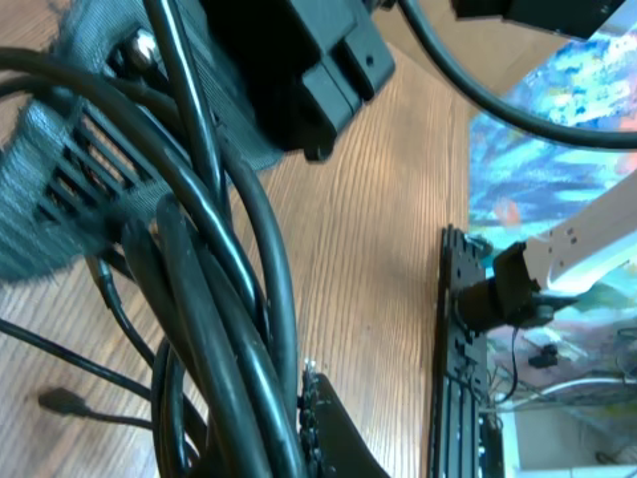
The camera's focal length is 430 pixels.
Q1. closest to cam between the surface at (x=535, y=61) and the surface at (x=211, y=84)?
A1. Should be the surface at (x=211, y=84).

Q2. Depth check: which is nearer the camera, the surface at (x=486, y=157) or the surface at (x=3, y=177)?
A2. The closer one is the surface at (x=3, y=177).

Q3. distance from camera to the surface at (x=222, y=79) in inches?
A3. The depth is 4.6 inches.

Q4. Depth estimate for the surface at (x=20, y=166), please. In inches, please.
A4. Roughly 3.8 inches.

Q5. i need the depth for the surface at (x=576, y=353)
In inches, please.
A5. It's about 67.4 inches away.

